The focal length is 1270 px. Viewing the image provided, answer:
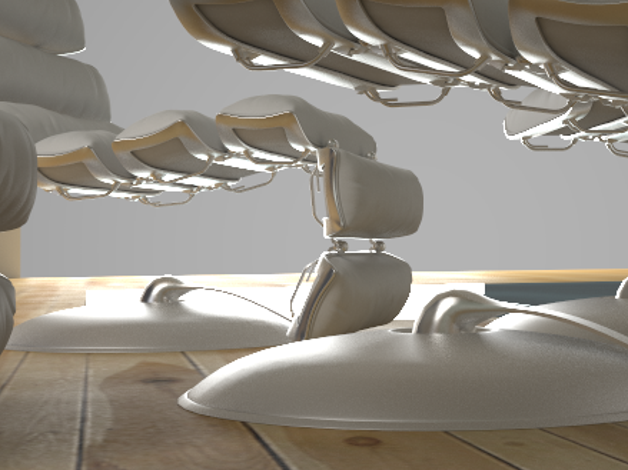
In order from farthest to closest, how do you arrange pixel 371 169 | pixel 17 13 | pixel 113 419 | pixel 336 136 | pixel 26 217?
1. pixel 17 13
2. pixel 336 136
3. pixel 371 169
4. pixel 26 217
5. pixel 113 419

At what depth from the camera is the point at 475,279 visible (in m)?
5.96

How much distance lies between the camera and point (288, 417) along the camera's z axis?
1.12 metres

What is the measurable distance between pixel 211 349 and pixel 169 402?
0.66 metres

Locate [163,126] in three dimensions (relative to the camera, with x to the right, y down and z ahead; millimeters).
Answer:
(-223, -163, 1914)

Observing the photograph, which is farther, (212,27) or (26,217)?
(26,217)

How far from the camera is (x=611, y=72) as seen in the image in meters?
1.14

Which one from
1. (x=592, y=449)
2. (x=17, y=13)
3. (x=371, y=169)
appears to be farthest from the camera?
(x=17, y=13)

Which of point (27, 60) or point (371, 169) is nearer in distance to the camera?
point (371, 169)

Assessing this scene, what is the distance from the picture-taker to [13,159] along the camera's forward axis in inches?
47.3

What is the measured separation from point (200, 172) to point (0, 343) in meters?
0.77

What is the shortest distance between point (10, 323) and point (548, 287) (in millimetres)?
3482

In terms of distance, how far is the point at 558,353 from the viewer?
120 cm

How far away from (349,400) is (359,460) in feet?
0.62

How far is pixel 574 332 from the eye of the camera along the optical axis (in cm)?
190

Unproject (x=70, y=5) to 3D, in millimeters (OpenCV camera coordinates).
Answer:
(-465, -443, 2465)

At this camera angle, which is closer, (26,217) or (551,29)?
(551,29)

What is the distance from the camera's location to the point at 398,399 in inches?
43.2

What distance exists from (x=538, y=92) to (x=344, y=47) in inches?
39.6

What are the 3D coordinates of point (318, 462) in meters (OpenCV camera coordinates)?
(0.00, 0.16, 0.92)

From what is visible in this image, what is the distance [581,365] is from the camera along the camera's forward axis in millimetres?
1168

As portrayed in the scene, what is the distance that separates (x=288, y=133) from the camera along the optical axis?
189 cm

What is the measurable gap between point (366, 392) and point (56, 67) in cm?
135
